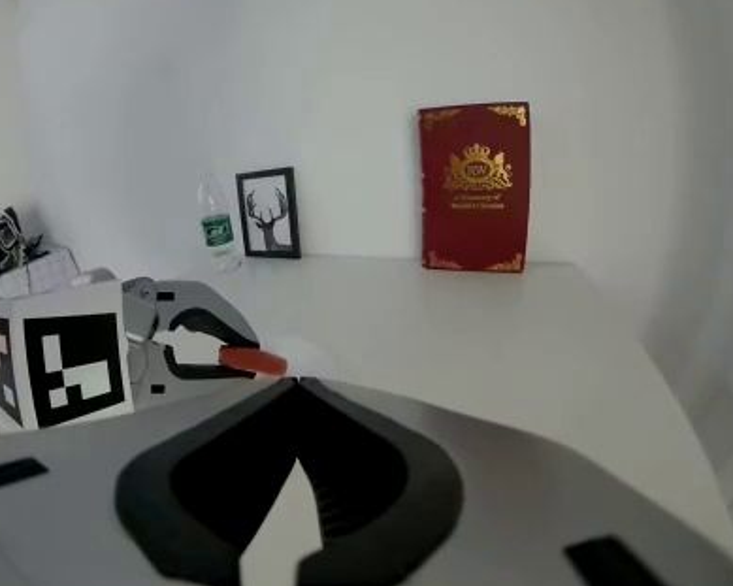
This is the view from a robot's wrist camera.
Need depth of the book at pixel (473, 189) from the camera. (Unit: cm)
About 43.4 centimetres.
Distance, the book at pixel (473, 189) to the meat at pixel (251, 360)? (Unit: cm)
About 40.4 centimetres.
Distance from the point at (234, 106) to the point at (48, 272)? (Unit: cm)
About 140.9 centimetres.
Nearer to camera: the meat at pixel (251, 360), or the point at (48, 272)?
The meat at pixel (251, 360).
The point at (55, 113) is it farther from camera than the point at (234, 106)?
Yes.
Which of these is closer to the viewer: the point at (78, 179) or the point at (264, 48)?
The point at (264, 48).
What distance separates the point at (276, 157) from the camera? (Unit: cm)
About 52.8 centimetres.
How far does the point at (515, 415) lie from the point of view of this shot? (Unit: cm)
About 23.6 centimetres.
